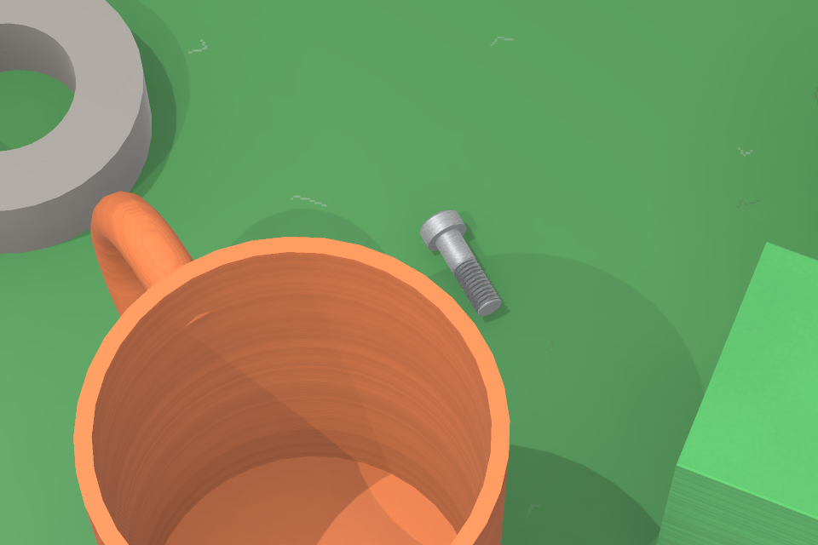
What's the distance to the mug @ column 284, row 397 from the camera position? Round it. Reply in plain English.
The camera is separated from the mug @ column 284, row 397 by 0.47 metres.

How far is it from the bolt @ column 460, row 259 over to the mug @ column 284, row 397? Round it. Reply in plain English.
The direct distance between the bolt @ column 460, row 259 and the mug @ column 284, row 397 works out to 0.06 metres.

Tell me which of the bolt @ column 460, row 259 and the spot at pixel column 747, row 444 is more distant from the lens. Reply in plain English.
Comparing the bolt @ column 460, row 259 with the spot at pixel column 747, row 444, the object at greater depth is the bolt @ column 460, row 259.

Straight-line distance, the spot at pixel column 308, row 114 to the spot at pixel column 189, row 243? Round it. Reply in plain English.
The Euclidean distance from the spot at pixel column 308, row 114 to the spot at pixel column 189, row 243 measures 0.04 metres.

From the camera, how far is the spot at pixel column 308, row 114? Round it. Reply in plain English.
Judging by eye, the spot at pixel column 308, row 114 is 0.54 metres from the camera.

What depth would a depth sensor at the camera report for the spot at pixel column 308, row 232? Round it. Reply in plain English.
Measured from the camera, the spot at pixel column 308, row 232 is 0.52 metres away.

